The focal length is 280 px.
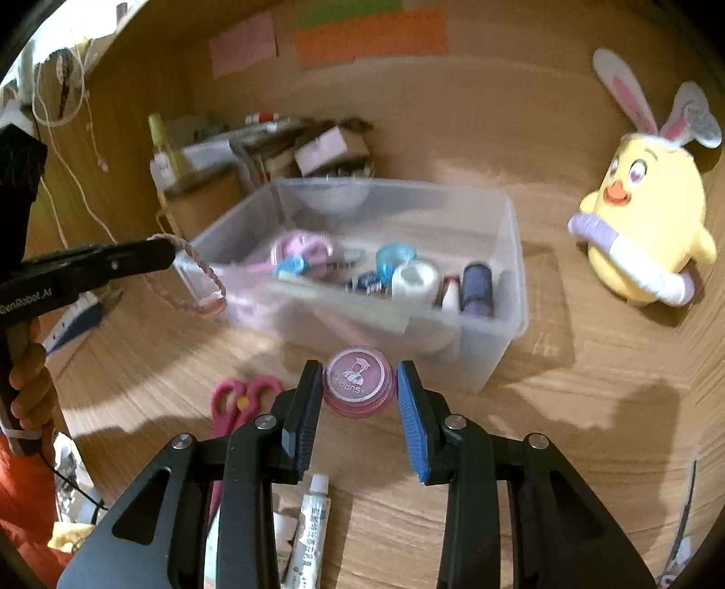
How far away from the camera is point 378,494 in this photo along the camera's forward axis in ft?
0.438

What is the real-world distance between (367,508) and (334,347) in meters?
0.114

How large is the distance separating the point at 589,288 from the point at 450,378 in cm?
19.9

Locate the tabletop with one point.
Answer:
(604,453)

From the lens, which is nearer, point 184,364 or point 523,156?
point 184,364

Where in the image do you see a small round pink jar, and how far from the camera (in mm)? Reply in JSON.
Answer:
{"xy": [358, 385], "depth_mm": 115}

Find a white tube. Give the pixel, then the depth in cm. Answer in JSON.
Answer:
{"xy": [311, 526], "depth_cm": 10.9}

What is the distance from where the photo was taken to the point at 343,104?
0.316 metres

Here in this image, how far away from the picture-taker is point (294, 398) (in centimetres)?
9.1

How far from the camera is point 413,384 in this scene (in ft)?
0.321

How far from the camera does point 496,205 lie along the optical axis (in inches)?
8.67

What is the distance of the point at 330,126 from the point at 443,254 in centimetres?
21.3

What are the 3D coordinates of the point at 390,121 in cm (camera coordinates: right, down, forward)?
(4.4, -23.6, 31.1)

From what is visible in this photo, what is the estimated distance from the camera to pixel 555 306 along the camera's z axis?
212 millimetres

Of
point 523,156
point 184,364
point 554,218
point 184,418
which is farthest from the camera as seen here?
point 554,218

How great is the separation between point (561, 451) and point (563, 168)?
0.317 metres

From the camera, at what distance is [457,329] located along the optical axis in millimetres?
134

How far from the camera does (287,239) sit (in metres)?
0.282

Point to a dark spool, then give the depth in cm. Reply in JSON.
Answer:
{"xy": [478, 283], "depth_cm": 20.6}

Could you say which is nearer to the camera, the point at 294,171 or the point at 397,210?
the point at 397,210

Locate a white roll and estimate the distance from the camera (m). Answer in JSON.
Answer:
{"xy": [415, 279], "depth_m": 0.228}

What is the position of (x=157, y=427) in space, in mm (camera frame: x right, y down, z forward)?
(-167, 105, 172)
